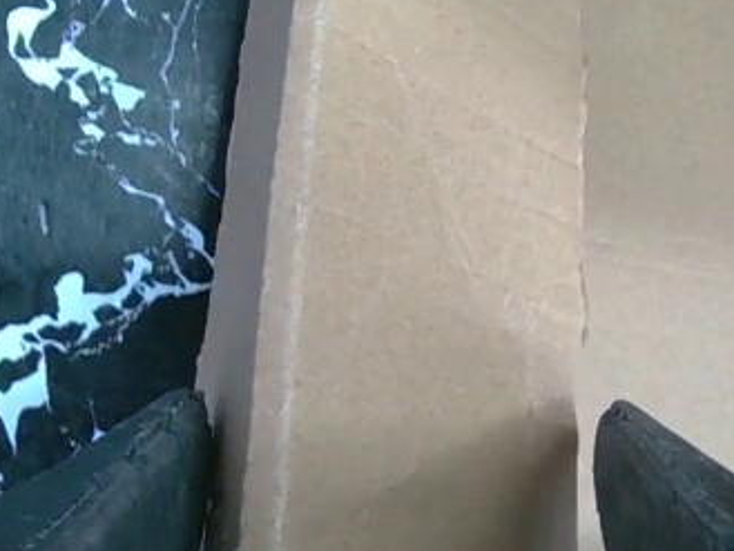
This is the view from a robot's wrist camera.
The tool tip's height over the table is 8 cm.
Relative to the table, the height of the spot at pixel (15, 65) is 0 cm.
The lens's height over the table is 22 cm.
